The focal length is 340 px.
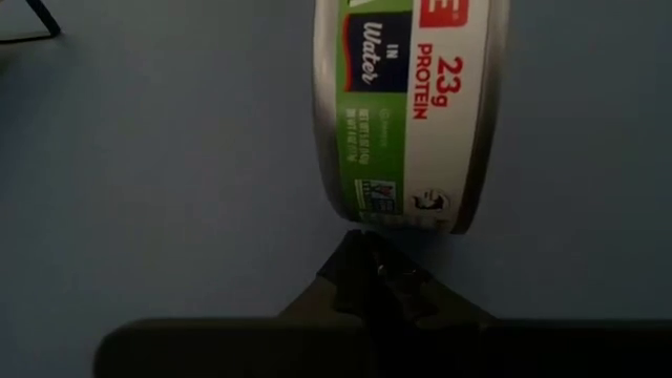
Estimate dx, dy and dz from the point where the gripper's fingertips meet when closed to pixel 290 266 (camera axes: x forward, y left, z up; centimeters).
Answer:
(0.2, 2.6, -0.5)

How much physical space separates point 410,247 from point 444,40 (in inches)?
2.68

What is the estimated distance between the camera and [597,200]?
11.5cm

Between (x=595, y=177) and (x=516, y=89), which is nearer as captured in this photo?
(x=595, y=177)

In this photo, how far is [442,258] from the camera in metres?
0.109

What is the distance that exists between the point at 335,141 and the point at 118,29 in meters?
0.256

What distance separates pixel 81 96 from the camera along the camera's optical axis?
0.193 m

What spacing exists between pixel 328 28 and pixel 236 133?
3.85 inches

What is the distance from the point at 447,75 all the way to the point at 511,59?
13.1cm

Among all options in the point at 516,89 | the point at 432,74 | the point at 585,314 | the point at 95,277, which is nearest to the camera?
the point at 432,74

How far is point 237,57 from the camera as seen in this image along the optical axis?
0.202 m

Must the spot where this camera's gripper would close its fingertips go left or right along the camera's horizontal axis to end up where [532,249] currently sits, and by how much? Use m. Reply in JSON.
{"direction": "right", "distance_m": 0.051}

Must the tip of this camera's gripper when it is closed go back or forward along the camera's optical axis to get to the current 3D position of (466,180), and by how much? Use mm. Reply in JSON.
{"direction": "back", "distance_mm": 35}

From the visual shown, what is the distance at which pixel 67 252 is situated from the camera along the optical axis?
125 mm

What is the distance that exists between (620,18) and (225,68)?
21.9 centimetres

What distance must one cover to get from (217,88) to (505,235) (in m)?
0.156

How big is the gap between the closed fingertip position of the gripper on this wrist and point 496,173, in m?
0.058

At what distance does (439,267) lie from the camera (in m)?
0.107

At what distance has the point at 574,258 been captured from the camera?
0.103 m

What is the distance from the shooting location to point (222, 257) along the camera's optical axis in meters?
0.117

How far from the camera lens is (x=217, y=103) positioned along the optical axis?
174mm

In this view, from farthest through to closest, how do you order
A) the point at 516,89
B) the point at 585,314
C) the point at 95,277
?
the point at 516,89 → the point at 95,277 → the point at 585,314

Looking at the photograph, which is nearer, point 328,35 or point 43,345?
point 328,35

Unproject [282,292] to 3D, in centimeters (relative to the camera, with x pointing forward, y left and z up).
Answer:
(10.6, 1.7, -3.1)

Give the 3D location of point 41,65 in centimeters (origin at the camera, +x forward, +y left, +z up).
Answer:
(22.3, 19.6, 8.4)

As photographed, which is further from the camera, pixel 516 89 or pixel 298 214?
pixel 516 89

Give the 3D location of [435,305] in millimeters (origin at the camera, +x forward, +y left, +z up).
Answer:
(62, -18, -21)
